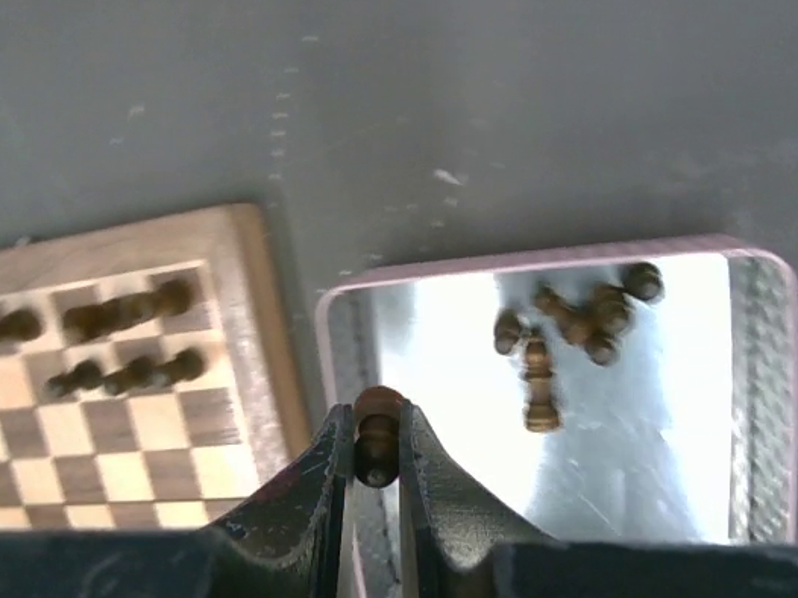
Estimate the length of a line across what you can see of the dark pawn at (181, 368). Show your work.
Actual size ≈ 2.6 cm
Edge pixels: (150, 383), (202, 358)
Size in pixels = sqrt((202 - 150)^2 + (383 - 358)^2) = 58 px
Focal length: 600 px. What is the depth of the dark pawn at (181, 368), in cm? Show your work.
Depth = focal length * actual size / size in pixels = 600 * 2.6 / 58 = 26.9 cm
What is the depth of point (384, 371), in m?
0.291
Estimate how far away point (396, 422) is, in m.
0.146
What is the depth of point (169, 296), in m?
0.278
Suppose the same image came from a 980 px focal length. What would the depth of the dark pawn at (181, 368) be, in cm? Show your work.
Depth = focal length * actual size / size in pixels = 980 * 2.6 / 58 = 43.9 cm
